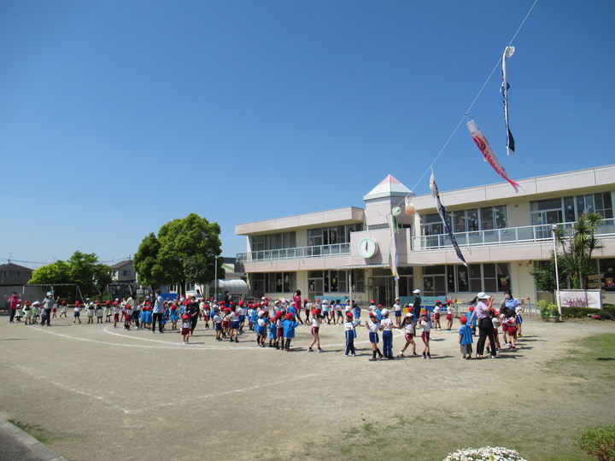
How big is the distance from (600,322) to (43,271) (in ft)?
168

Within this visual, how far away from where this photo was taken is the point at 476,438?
239 inches

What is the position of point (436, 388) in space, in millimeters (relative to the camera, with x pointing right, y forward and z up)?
(2745, 9102, -3342)

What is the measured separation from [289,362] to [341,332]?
23.8ft

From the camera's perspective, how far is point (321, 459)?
5465mm

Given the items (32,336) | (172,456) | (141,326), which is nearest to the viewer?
(172,456)

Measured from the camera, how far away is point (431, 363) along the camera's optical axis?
468 inches

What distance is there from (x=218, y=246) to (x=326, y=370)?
32833 millimetres

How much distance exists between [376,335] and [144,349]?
818 centimetres

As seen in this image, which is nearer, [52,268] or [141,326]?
[141,326]

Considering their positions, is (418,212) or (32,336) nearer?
(32,336)

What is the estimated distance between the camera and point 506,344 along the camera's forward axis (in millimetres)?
14375

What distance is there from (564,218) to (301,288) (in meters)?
22.0

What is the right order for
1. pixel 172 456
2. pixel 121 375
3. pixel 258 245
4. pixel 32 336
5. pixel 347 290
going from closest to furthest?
pixel 172 456 → pixel 121 375 → pixel 32 336 → pixel 347 290 → pixel 258 245

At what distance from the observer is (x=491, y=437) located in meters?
6.07

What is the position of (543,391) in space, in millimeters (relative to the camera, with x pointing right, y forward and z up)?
(4742, 8617, -3233)

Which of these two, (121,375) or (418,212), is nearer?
(121,375)

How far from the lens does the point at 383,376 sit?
1027cm

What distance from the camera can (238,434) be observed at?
640cm

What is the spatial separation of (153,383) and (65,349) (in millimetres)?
7240

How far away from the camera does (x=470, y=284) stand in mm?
29094

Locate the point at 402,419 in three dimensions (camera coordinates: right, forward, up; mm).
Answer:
(1560, 7027, -3098)

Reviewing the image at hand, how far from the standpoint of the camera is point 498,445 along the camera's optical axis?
580 cm
